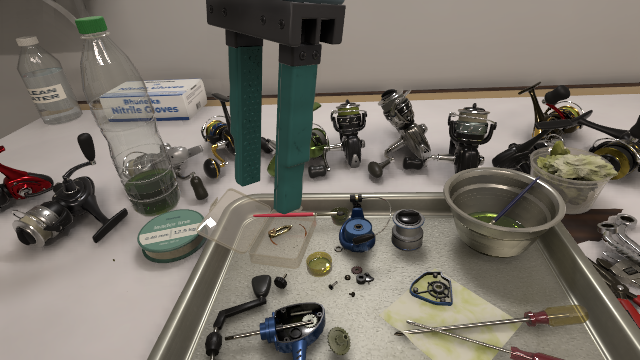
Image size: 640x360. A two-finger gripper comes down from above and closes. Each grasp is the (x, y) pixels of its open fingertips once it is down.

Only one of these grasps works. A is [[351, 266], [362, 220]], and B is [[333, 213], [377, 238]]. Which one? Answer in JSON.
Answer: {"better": "A", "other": "slips"}

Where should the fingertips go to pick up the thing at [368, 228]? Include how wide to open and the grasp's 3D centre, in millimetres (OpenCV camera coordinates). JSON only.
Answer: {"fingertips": [[330, 242], [383, 241]], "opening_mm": 65, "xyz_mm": [46, 77, 462]}

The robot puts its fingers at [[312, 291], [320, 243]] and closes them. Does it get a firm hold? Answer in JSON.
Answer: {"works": true}

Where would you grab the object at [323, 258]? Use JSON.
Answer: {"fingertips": [[297, 268], [340, 263]]}

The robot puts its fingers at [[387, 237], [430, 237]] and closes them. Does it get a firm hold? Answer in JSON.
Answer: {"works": true}

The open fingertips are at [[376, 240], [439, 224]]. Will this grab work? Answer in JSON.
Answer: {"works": false, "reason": "blocked"}

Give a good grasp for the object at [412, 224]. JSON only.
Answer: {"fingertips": [[378, 218], [428, 252]]}

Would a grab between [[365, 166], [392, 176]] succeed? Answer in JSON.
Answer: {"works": true}

